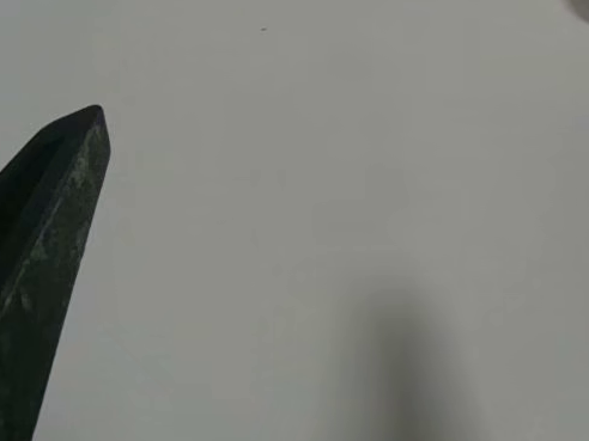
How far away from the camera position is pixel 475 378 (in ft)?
0.623

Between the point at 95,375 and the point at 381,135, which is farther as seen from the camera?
the point at 381,135

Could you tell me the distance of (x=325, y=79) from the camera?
258 mm

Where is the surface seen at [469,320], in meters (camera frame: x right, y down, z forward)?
(0.045, 0.025, 0.199)

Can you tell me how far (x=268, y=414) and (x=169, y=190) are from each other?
7.6 centimetres

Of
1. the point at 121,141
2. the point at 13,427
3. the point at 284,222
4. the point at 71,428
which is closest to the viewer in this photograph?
the point at 13,427

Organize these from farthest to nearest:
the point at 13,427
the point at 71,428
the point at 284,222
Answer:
the point at 284,222 > the point at 71,428 > the point at 13,427

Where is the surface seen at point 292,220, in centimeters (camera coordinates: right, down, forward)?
(0.0, 0.0, 22.2)

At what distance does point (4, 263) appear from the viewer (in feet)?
0.283

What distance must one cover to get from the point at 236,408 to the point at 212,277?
0.124 feet

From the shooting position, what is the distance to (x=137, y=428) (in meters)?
0.188

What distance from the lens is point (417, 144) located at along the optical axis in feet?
0.777

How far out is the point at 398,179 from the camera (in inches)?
9.03

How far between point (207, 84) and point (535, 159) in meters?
0.110

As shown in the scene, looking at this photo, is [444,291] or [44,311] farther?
[444,291]

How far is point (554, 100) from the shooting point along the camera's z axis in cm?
24.6

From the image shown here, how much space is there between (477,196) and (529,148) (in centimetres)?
2.7

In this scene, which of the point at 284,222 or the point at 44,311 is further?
the point at 284,222

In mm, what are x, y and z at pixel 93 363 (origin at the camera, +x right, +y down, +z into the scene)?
(-50, 35, 199)

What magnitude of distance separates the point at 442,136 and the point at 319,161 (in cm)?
4.0

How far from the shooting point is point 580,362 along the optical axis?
190mm

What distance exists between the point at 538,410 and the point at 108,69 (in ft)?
0.576

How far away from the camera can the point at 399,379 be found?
191 mm
